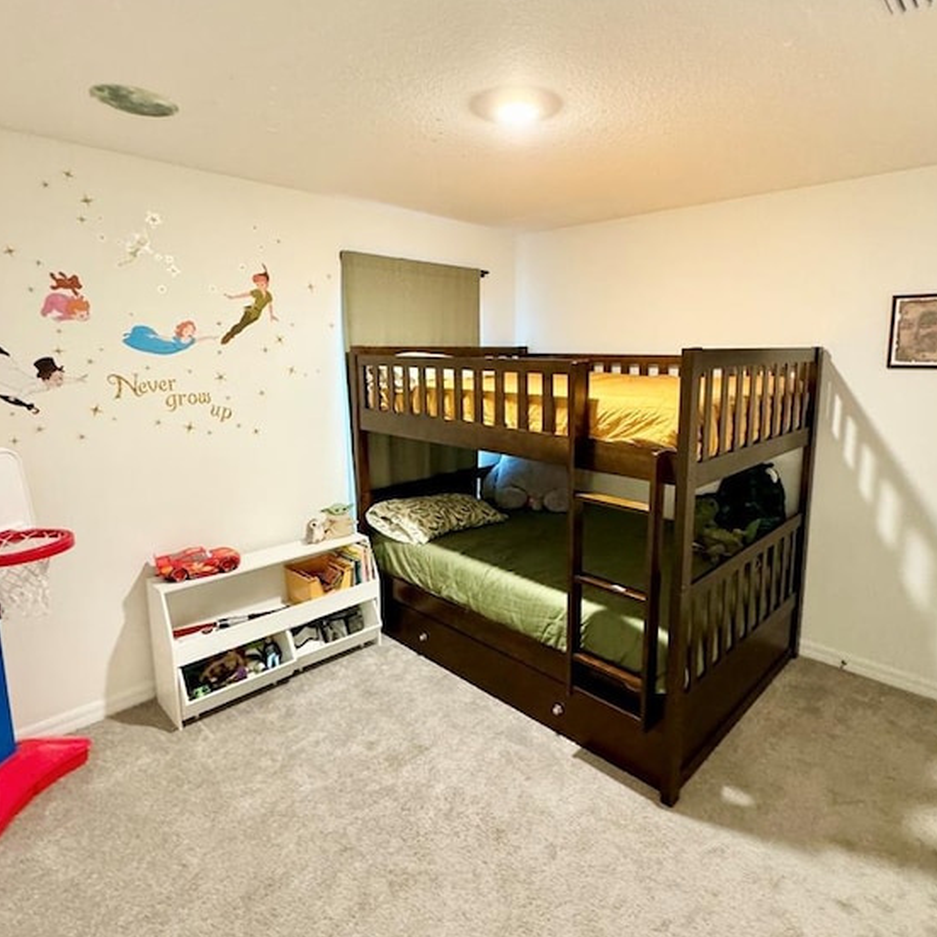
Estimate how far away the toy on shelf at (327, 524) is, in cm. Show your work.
Endpoints: (305, 532), (355, 520)
Real size ≈ 28.0 cm
Size in pixels = √((355 − 305)² + (532 − 520)²) = 51 px
Focal length ≈ 580 px
Depth = focal length × real size ÷ size in pixels = 580 × 28.0 ÷ 51 = 318.4 cm
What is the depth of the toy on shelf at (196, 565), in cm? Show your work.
Endpoints: (153, 571), (240, 555)
Real size ≈ 39.6 cm
Size in pixels = √((240 − 153)² + (571 − 555)²) = 88 px
Depth = focal length × real size ÷ size in pixels = 580 × 39.6 ÷ 88 = 261.0 cm
